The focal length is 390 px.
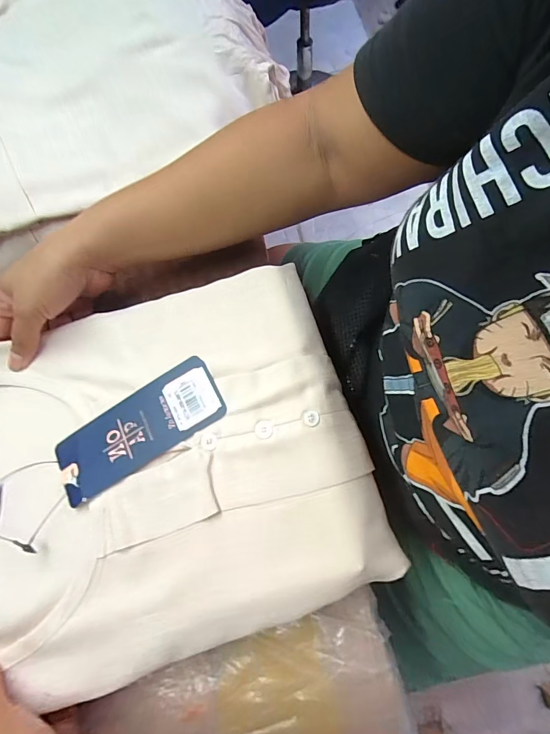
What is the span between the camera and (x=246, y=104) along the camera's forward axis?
357 millimetres

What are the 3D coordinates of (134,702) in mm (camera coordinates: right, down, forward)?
(-87, 200, 290)

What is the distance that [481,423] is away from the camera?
0.190 meters

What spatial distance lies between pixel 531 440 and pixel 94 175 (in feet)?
1.254

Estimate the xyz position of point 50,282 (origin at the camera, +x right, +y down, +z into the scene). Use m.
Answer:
(-0.162, -0.065, 0.283)

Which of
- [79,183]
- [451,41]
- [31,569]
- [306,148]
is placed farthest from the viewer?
[79,183]

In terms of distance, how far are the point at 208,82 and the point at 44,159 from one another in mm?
172

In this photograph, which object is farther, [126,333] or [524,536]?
[126,333]

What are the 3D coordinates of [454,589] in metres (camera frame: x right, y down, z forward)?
(0.159, 0.187, 0.383)

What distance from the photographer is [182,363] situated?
28.9cm

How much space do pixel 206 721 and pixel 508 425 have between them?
254 mm

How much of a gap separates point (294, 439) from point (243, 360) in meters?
0.064

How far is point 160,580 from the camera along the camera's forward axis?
267 millimetres

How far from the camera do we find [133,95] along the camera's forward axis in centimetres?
34.6

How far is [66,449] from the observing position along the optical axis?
0.964 ft

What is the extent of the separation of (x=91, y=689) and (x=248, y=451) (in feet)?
0.508

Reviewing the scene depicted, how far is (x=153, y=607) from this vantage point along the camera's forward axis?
265 millimetres

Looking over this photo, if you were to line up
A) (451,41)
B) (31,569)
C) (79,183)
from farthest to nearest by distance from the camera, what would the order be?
(79,183), (31,569), (451,41)

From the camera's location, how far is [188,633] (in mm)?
263

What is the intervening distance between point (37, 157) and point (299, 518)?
366mm

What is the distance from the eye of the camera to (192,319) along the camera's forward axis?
0.297 metres

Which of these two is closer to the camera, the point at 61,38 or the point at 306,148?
the point at 306,148

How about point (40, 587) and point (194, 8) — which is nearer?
point (40, 587)
